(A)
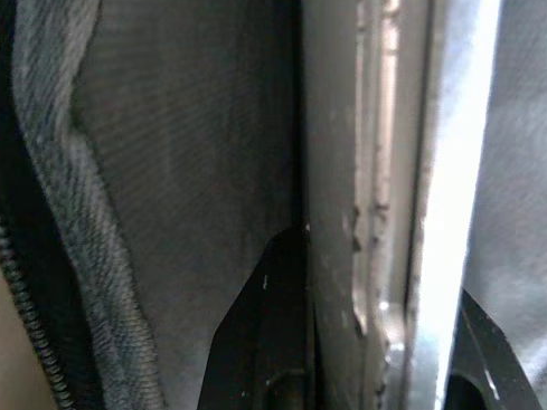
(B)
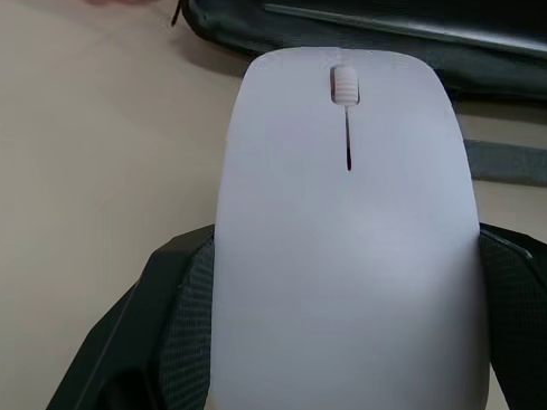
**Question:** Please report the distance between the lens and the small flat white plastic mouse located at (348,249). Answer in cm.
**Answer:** Roughly 8.3 centimetres

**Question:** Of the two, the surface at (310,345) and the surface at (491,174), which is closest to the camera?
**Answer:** The surface at (310,345)

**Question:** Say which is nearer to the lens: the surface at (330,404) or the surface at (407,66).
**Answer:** The surface at (330,404)

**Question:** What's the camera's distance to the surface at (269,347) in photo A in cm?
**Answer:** Roughly 6.3 centimetres

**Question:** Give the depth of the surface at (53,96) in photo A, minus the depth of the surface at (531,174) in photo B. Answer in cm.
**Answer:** -14.8 centimetres

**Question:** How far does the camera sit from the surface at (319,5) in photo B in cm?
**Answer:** Roughly 23.7 centimetres

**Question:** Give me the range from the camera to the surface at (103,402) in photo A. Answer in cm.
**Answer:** Roughly 8.4 centimetres

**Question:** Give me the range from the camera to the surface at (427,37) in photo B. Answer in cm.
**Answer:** Roughly 22.8 centimetres

